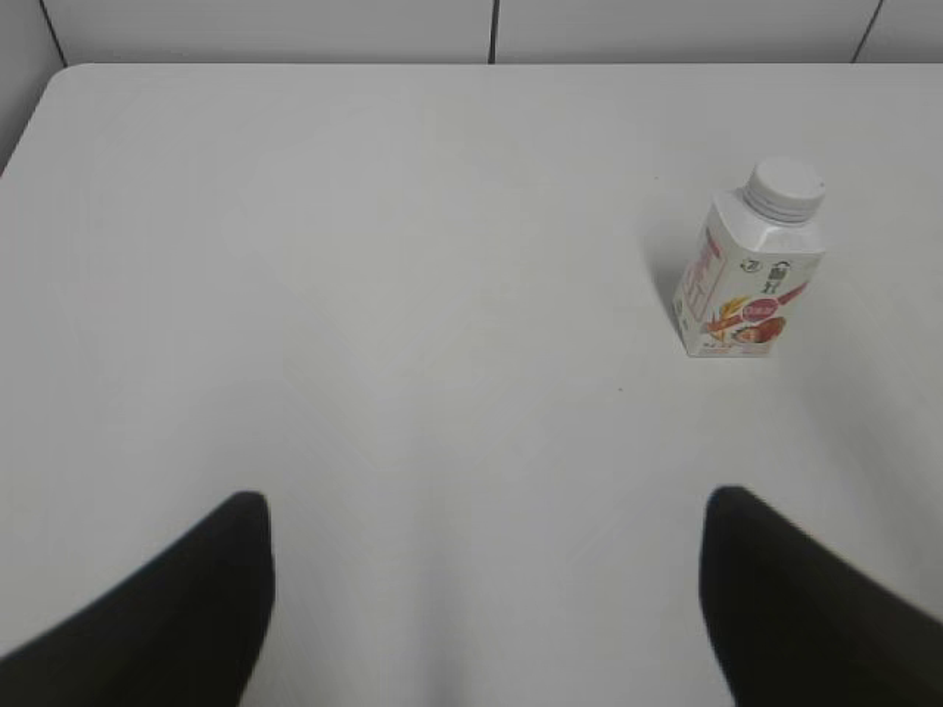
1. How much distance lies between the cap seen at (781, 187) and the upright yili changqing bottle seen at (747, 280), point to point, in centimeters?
Just about 4.8 centimeters.
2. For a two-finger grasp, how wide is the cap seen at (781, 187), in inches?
About 1.3 inches, judging by the image.
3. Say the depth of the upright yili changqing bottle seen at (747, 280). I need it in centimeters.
It's roughly 36.3 centimeters from the lens.
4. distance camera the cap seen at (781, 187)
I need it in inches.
It's 13.4 inches away.
